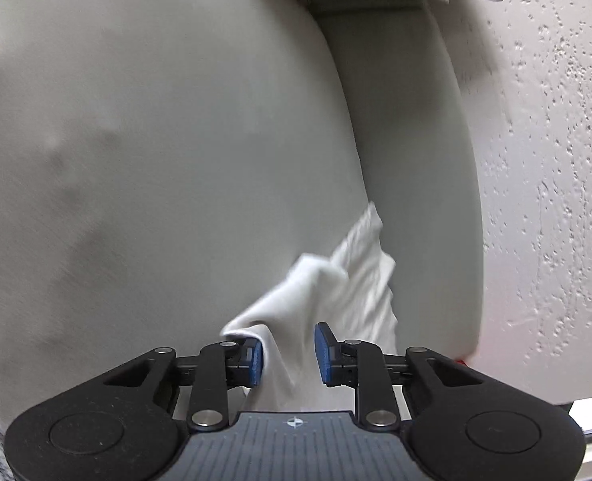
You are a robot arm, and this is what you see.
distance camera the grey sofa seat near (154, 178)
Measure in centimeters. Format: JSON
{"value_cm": 14}
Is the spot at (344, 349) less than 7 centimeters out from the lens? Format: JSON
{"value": false}
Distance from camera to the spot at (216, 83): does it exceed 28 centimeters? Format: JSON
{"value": false}
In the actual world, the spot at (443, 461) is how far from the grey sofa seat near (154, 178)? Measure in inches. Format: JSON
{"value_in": 6}
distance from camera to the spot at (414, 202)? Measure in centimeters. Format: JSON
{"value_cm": 57}
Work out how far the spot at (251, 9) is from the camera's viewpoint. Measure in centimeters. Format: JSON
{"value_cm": 25}
